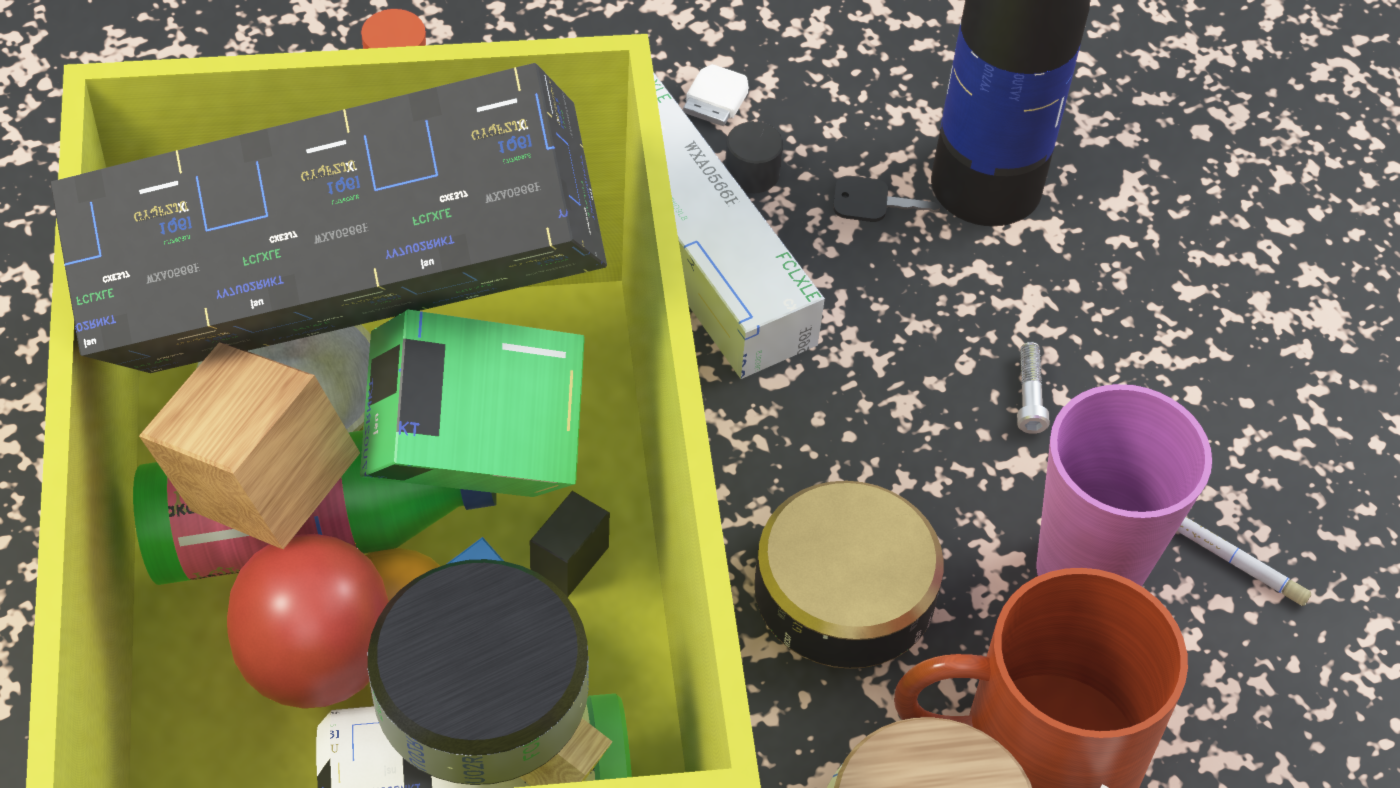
less depth (the plug @ (716, 94) vs the cup @ (1122, 471)) - The cup
the box @ (472, 405) depth estimate - 961 millimetres
the can @ (848, 574) depth - 1049 millimetres
camera range to pixel (1114, 429) - 1055 millimetres
pixel (668, 430) distance from viewpoint - 990 millimetres
distance from camera to pixel (290, 543) - 955 millimetres
